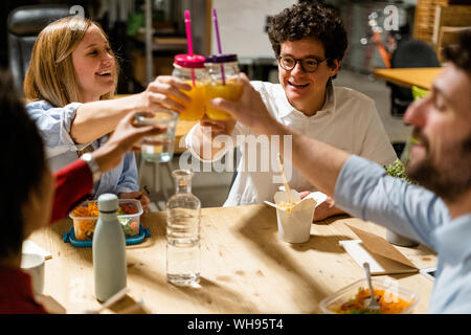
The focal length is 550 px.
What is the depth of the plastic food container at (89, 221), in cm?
170.9
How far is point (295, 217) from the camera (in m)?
1.707
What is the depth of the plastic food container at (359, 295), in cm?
134.0
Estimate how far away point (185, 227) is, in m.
1.496
